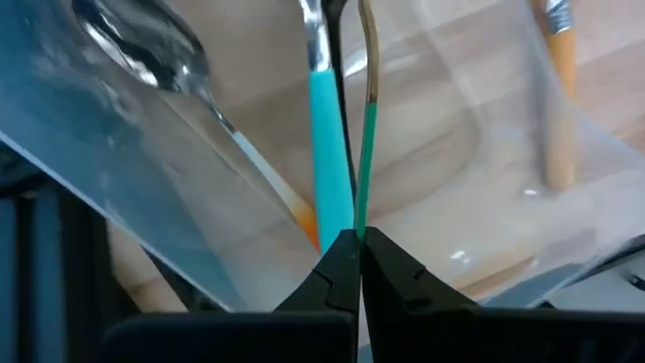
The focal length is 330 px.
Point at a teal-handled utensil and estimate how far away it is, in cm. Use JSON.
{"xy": [333, 187], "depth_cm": 14.7}
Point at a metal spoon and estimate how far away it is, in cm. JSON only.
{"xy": [135, 28], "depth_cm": 13.5}
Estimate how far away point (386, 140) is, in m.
0.178
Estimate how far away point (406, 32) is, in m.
0.158
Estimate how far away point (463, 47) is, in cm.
16.5
